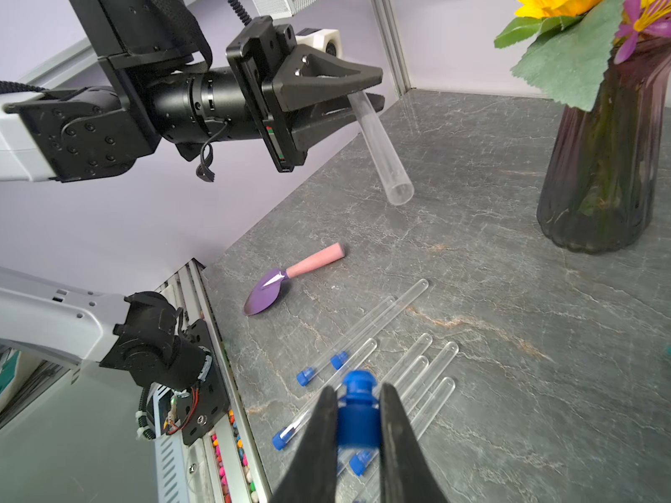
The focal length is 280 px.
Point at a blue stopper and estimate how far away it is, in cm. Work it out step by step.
Location: (357, 418)
Opposite edges: (339, 408), (378, 410)
Apparent size = √((378 − 339)² + (410 − 408)²) = 39 px
Physical size ≈ 1.1 cm
Distance = focal length × physical size ÷ apparent size = 280 × 1.1 ÷ 39 = 7.9 cm
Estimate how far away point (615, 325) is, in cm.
27.5
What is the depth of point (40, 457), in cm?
48.2
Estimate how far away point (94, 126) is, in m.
0.210
